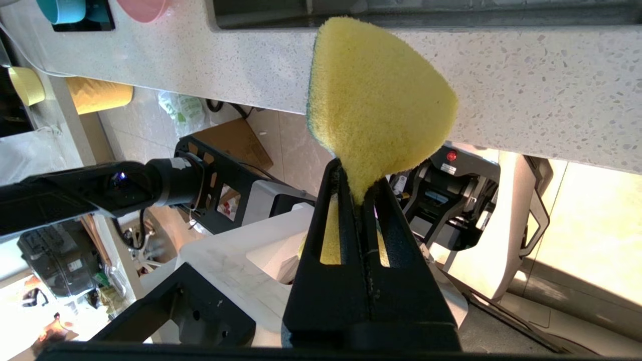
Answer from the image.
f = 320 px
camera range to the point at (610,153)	243mm
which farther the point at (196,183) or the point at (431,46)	the point at (196,183)
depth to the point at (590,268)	1039mm
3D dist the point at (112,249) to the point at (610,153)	1504mm
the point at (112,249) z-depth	1276mm
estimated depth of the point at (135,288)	1308mm
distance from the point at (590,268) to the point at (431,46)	1146mm
